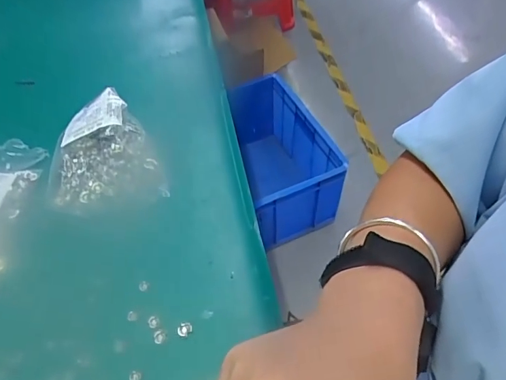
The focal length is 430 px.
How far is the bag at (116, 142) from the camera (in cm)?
36.4
